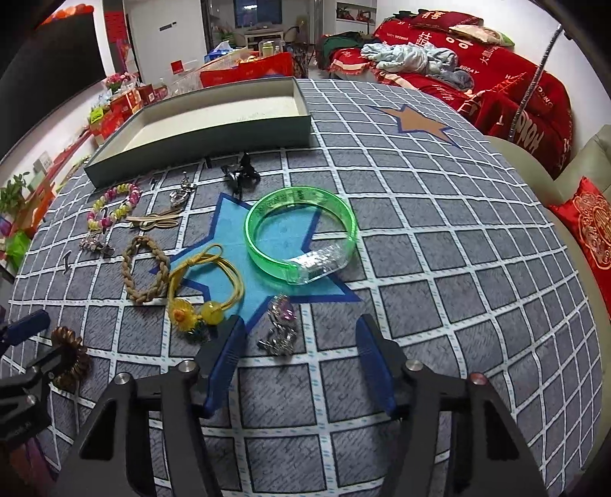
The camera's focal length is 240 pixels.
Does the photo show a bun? No.
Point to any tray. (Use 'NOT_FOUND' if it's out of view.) [214, 134]
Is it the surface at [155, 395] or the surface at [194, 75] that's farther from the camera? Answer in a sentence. Of the surface at [155, 395] and the surface at [194, 75], the more remote from the camera is the surface at [194, 75].
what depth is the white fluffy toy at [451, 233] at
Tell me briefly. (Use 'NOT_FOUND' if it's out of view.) NOT_FOUND
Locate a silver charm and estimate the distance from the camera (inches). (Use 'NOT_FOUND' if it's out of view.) [281, 329], 4.7 in
